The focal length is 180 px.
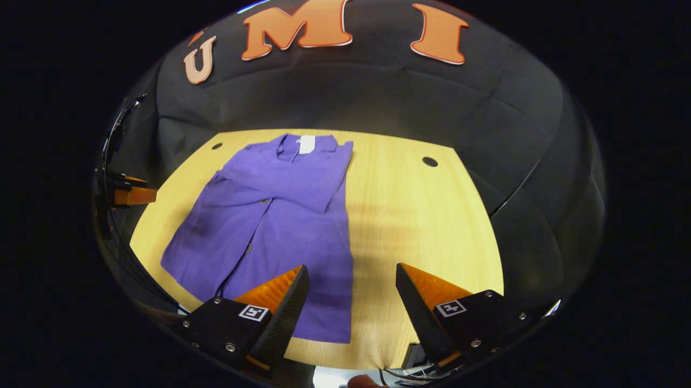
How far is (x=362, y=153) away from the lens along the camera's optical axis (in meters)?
0.535

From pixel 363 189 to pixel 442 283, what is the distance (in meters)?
0.334

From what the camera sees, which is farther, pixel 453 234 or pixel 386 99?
pixel 386 99

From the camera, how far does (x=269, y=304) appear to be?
8.0 centimetres

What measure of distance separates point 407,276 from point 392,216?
0.246 meters

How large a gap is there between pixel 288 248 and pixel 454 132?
0.679 meters

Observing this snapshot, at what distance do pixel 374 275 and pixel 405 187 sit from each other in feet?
0.859

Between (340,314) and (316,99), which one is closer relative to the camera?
(340,314)

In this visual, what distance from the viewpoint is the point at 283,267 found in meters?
0.253

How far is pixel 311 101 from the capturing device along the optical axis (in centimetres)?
50.8

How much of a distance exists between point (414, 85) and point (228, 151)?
0.716 meters

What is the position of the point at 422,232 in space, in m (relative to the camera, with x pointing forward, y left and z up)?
(0.330, -0.157, -0.080)

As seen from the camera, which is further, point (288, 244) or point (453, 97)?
point (453, 97)

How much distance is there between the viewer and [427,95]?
414 mm

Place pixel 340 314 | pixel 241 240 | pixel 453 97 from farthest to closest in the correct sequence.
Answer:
pixel 453 97, pixel 241 240, pixel 340 314

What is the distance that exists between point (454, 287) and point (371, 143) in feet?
1.888

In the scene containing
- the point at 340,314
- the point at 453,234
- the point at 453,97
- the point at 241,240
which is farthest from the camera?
the point at 453,97

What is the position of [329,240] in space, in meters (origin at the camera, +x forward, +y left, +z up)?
(0.301, 0.032, -0.085)

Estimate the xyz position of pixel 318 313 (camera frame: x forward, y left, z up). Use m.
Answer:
(0.205, 0.042, -0.196)

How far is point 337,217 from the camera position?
339mm

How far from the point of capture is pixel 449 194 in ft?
1.380

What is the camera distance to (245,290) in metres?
0.209

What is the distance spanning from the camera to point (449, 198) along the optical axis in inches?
16.12
